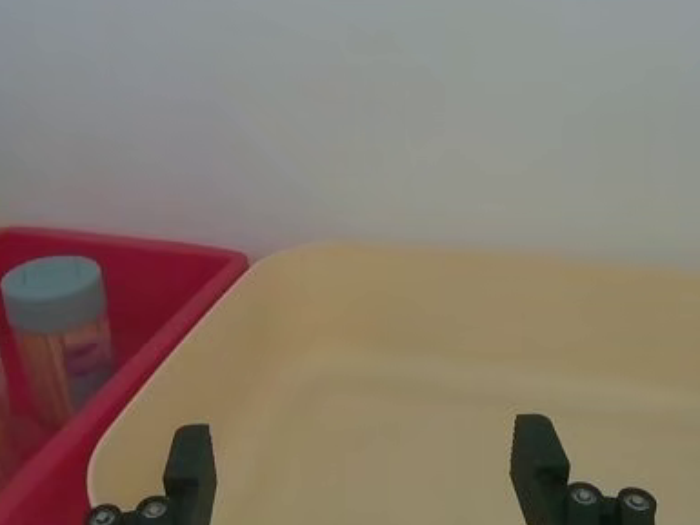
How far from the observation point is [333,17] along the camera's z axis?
0.383 m

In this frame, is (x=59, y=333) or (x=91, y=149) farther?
(x=91, y=149)

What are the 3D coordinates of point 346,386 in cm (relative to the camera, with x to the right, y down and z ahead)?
(-0.2, 7.2, 41.2)

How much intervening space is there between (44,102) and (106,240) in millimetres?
102

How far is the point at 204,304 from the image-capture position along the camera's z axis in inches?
14.40

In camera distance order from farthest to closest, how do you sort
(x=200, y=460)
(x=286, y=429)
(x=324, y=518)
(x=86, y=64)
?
(x=86, y=64), (x=286, y=429), (x=324, y=518), (x=200, y=460)

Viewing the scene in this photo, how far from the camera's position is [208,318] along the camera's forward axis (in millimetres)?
335

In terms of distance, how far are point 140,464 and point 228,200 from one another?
209 mm

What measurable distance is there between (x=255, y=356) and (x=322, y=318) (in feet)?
0.177

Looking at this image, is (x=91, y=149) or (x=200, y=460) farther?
(x=91, y=149)

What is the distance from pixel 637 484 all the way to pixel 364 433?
136 millimetres

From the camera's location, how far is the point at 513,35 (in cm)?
36.0

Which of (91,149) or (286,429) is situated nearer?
(286,429)

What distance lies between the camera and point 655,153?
0.362 meters

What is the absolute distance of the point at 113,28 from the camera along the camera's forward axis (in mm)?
421

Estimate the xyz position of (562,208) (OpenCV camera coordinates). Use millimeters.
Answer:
(113, -29, 386)

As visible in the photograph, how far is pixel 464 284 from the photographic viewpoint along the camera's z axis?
1.324 feet

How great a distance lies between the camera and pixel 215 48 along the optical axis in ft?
1.340

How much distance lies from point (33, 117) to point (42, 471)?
284 millimetres

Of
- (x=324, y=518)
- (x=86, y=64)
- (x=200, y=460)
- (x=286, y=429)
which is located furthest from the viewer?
(x=86, y=64)

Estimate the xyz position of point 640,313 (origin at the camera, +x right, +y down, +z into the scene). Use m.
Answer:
(0.155, 0.027, 0.384)

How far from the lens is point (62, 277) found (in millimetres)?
358

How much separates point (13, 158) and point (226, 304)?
0.224 meters
